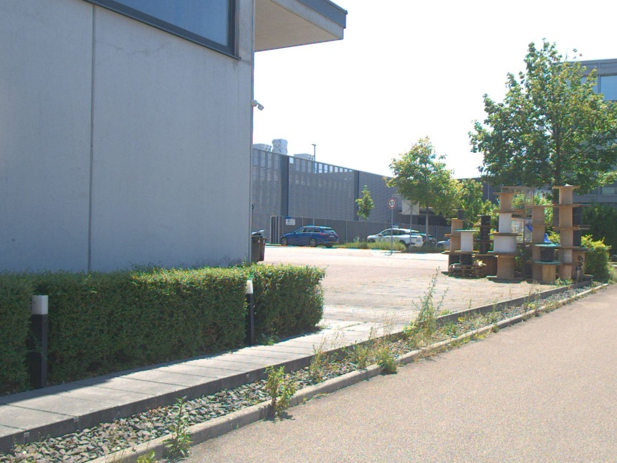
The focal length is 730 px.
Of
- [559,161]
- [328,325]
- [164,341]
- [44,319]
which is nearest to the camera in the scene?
[44,319]

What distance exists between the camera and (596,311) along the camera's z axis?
1491cm

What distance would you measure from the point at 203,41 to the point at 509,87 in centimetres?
2958

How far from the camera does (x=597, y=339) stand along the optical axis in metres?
10.8

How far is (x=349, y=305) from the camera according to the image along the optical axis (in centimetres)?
1353

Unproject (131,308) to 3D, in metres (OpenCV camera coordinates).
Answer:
(-1.65, 0.69, 6.88)

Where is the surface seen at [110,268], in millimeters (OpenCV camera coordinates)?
(-2236, 401, 8301)

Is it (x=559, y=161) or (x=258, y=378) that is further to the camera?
(x=559, y=161)

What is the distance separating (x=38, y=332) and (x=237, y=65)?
526 cm

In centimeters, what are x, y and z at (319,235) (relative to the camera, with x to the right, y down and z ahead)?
(74, 27, 5075)

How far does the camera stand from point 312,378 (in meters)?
7.36

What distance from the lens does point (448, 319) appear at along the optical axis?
441 inches

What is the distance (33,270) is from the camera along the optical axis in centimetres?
740

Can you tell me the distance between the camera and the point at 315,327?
9.94m

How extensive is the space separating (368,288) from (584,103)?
2161 cm

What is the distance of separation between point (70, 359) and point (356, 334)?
161 inches

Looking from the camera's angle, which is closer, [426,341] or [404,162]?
[426,341]

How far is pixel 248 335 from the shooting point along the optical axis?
8462 mm

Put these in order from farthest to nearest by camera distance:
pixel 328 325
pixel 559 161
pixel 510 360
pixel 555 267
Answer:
pixel 559 161
pixel 555 267
pixel 328 325
pixel 510 360

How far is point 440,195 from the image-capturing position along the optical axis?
146 feet

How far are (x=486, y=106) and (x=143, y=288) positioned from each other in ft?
102

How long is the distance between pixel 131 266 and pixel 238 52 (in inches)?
139

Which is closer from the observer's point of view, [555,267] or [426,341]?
[426,341]
